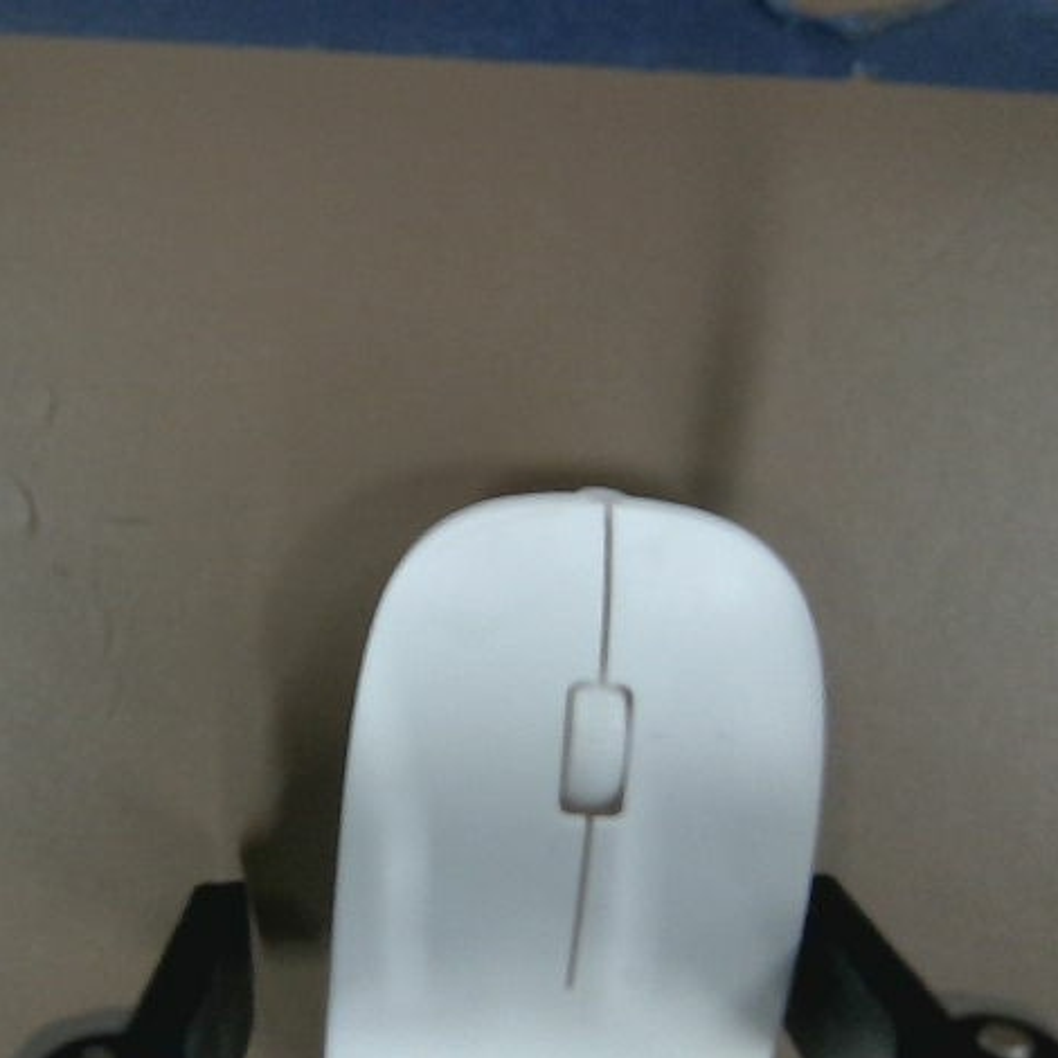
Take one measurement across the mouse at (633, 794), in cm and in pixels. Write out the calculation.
Physical span: about 5.6 cm
Edges: (346, 777), (817, 806)
Apparent span = sqrt((817 - 346)^2 + (806 - 777)^2) = 472 px
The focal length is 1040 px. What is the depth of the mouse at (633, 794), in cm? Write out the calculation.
Distance from the camera = focal length * physical span / apparent span = 1040 * 5.6 / 472 = 12.3 cm
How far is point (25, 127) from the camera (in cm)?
11.8
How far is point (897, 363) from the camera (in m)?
0.127
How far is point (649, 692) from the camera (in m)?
0.119
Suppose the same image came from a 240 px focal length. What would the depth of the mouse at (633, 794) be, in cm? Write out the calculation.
Distance from the camera = focal length * physical span / apparent span = 240 * 5.6 / 472 = 2.8 cm
